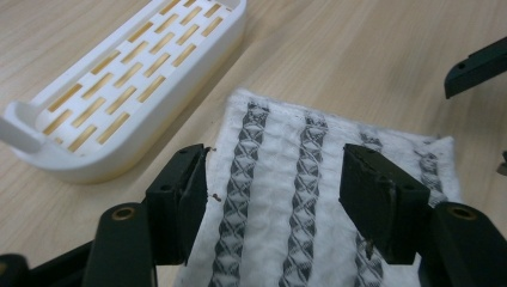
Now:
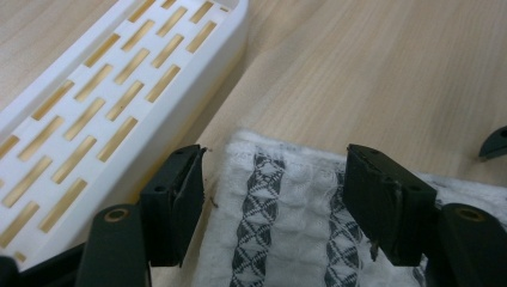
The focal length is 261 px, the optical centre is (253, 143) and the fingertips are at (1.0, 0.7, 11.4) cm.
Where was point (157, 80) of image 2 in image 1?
[179, 53]
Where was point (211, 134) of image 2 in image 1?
[216, 94]
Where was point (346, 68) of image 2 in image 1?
[316, 55]
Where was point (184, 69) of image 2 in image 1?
[198, 48]
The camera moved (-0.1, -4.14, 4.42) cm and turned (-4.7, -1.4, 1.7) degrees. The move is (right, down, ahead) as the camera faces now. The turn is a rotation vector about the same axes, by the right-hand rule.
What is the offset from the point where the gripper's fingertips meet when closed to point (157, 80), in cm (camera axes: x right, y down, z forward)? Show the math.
Same point in image 1: (179, 53)
Lens distortion: small
Without the rotation = (179, 53) rotated by (4.7, 1.4, -1.7) degrees = (181, 31)
Disparity in y = 31 - 80 = -49 px
Pixels from centre = 31 - 143 = -112 px
Depth = (focal length * move down - pixels from centre * move ahead) / disparity = (261 * (-4.14) - (-112) * 4.42) / (-49) = (-1080.54 - (-495.04)) / (-49) = -585.5 / (-49) = 11.9 cm
Right of the camera = (x - centre x) * depth / focal length = (157 - 253) * 11.9 / 261 = -4.4 cm
Down from the camera = (y - centre y) * depth / focal length = (80 - 143) * 11.9 / 261 = -2.9 cm
From the fingertips = (right, down, depth) - fingertips = (-4.4, -2.9, 11.9) - (1.0, 0.7, 11.4) = (-5.4, -3.6, 0.5) cm
Between the fingers? no
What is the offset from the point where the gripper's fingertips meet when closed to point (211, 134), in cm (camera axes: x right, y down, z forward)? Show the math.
Same point in image 1: (216, 94)
Lens distortion: small
Without the rotation = (216, 94) rotated by (4.7, 1.4, -1.7) degrees = (220, 73)
Disparity in y = 73 - 134 = -61 px
Pixels from centre = 73 - 143 = -70 px
Depth = (focal length * move down - pixels from centre * move ahead) / disparity = (261 * (-4.14) - (-70) * 4.42) / (-61) = (-1080.54 - (-309.4)) / (-61) = -771.14 / (-61) = 12.6 cm
Right of the camera = (x - centre x) * depth / focal length = (211 - 253) * 12.6 / 261 = -2.0 cm
Down from the camera = (y - centre y) * depth / focal length = (134 - 143) * 12.6 / 261 = -0.4 cm
From the fingertips = (right, down, depth) - fingertips = (-2.0, -0.4, 12.6) - (1.0, 0.7, 11.4) = (-3.0, -1.1, 1.2) cm
Between the fingers? no
